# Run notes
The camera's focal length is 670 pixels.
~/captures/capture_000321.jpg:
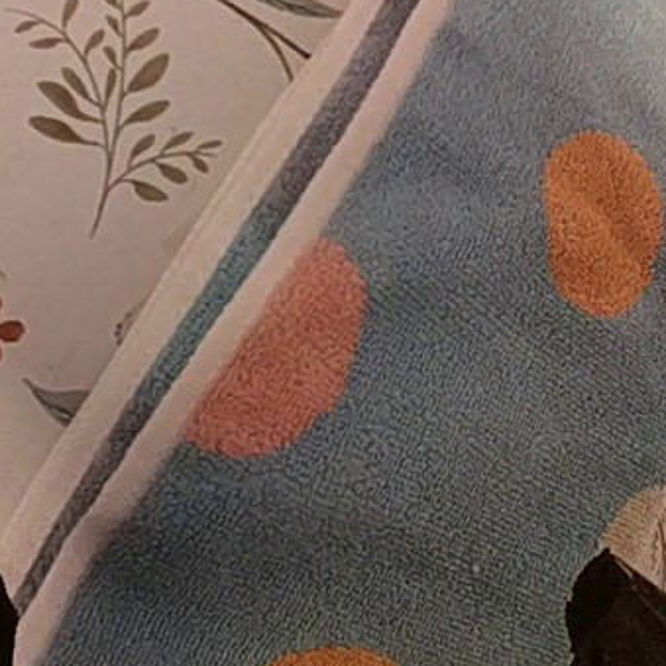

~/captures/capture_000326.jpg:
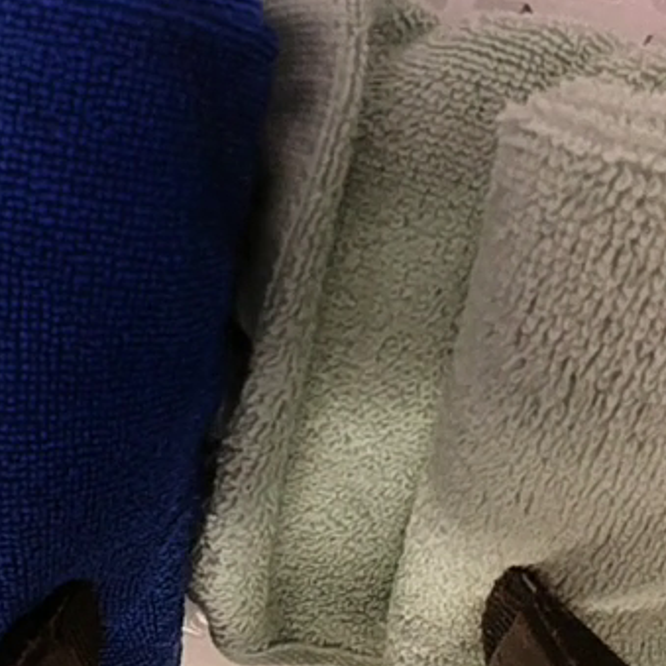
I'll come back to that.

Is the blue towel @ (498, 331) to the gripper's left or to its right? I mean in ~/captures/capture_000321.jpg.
right
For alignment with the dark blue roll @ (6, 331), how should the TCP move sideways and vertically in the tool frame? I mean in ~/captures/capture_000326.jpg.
3.3 centimetres to the left / 4.9 centimetres up
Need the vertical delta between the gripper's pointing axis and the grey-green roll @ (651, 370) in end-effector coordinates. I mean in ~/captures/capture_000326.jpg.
4.4 centimetres up
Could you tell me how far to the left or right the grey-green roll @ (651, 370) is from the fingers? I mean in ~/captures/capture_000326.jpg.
4.5 centimetres to the right
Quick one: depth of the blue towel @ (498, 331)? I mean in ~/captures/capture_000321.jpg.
13.6 centimetres
